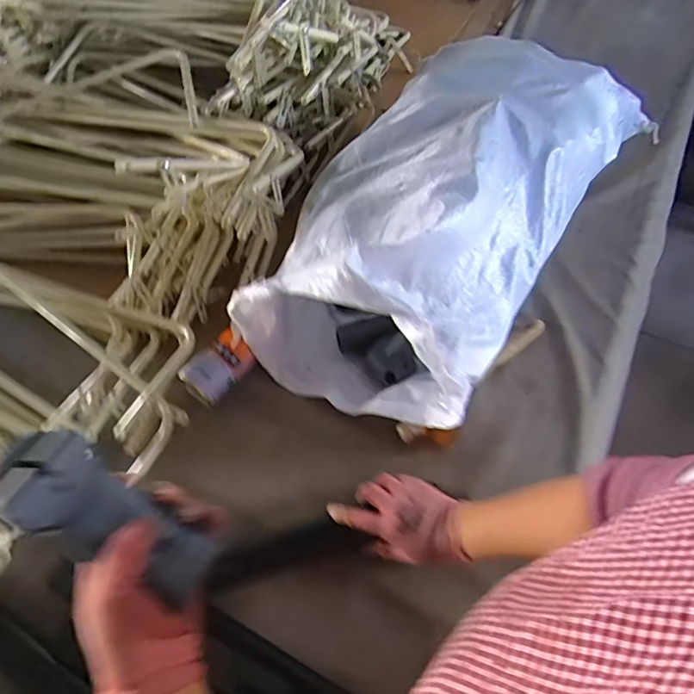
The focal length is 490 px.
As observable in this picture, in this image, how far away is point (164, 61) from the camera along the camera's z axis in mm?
1018

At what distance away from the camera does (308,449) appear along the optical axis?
0.707 m

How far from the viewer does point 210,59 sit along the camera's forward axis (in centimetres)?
99.7

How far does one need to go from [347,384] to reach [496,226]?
30.6 cm

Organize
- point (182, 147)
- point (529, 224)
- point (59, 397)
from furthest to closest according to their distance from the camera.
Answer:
point (182, 147), point (59, 397), point (529, 224)

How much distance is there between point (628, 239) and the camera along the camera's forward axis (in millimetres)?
886

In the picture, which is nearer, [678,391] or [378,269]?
[378,269]

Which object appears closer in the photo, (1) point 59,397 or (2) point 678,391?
(1) point 59,397

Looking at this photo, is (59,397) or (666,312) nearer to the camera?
(59,397)

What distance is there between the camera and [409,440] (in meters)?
0.678

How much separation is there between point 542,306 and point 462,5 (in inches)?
44.24

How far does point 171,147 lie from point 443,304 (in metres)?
0.588

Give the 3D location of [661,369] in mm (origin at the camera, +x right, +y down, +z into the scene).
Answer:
(1017, 74, 1598)

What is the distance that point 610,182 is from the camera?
2.979 feet

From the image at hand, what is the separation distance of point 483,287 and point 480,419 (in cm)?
20.5

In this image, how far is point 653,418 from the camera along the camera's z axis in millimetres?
1530

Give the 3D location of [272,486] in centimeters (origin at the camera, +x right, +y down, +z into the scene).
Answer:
(-10.4, 19.5, 69.3)

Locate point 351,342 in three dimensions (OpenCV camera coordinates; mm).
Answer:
(7, -7, 746)

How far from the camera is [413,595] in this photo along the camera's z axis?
599 mm

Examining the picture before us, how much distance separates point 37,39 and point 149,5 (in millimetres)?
233

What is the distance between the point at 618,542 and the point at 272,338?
1.794 ft

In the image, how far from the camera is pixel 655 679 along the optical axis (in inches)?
7.86

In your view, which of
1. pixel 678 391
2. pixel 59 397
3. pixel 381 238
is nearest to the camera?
pixel 381 238
